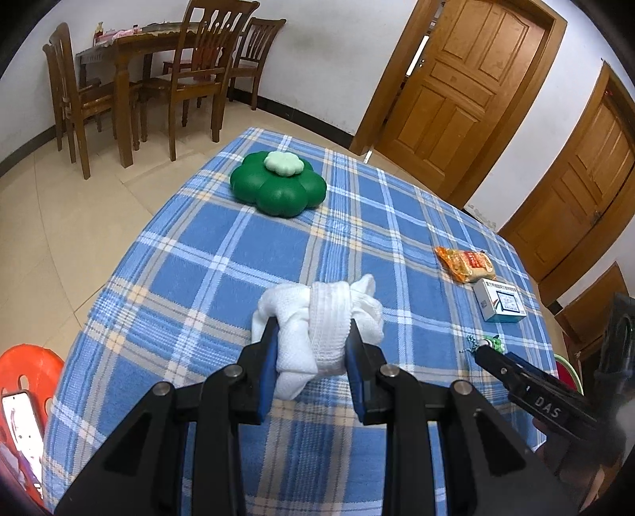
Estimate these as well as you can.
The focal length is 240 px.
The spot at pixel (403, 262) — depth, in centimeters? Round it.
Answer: 24 cm
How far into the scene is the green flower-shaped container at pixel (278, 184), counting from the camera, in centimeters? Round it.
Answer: 21 cm
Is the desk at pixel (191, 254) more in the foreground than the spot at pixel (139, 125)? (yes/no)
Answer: Yes
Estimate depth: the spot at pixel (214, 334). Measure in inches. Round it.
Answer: 5 in
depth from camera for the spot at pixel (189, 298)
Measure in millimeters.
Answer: 147 mm
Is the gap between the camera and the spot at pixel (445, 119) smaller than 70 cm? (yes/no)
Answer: No
